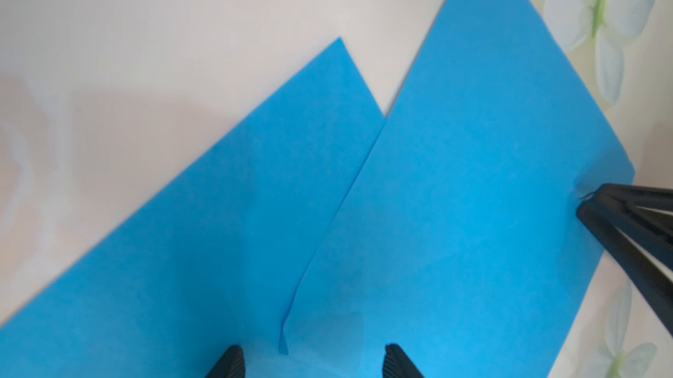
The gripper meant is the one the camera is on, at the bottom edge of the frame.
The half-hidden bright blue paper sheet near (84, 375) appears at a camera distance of 7.8 centimeters.
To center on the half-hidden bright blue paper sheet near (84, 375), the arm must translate left.
